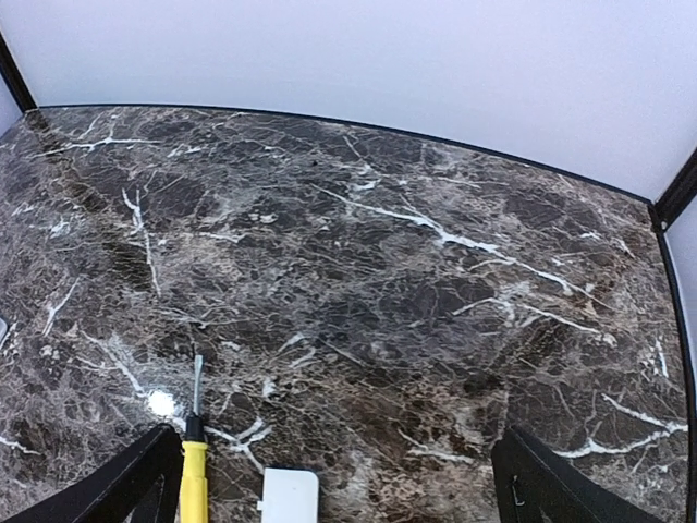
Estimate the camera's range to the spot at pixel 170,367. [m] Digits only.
0.271

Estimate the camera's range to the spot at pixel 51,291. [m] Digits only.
0.310

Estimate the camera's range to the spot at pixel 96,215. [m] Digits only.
0.366

